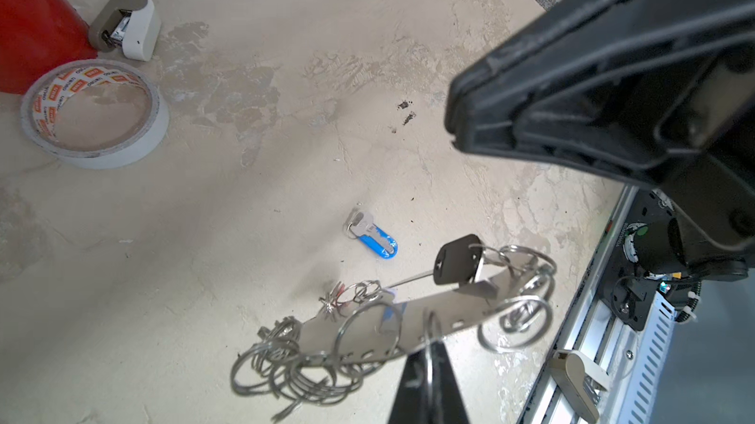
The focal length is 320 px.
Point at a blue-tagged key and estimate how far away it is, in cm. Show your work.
Pixel: (366, 232)
Opposite edges: (350, 216), (396, 251)
Apparent size = √((396 − 350)² + (251 − 216)²) = 58 px
True size ≈ 6.1 cm
Depth = focal length × true size / apparent size = 320 × 6.1 / 58 = 33.7 cm
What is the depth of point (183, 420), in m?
0.246
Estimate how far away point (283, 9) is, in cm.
40.2
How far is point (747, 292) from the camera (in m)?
0.495
